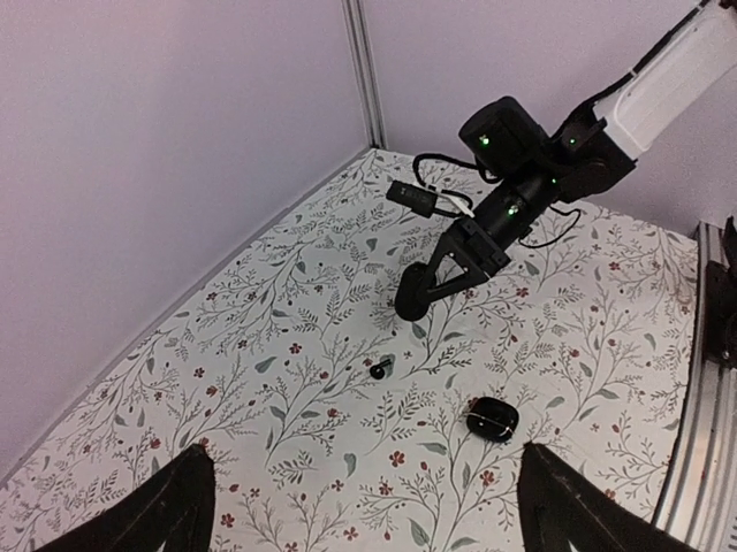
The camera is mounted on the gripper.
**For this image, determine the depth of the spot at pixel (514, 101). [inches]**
13.5 in.

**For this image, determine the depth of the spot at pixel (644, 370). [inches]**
15.1 in.

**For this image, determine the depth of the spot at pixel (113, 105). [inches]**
16.8 in.

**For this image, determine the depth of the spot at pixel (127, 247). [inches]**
20.3 in.

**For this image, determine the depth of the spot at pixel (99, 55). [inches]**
15.0 in.

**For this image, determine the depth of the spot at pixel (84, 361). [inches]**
19.6 in.

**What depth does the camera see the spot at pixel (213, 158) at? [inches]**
23.2 in.

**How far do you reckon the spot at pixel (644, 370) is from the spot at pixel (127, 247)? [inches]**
28.5 in.

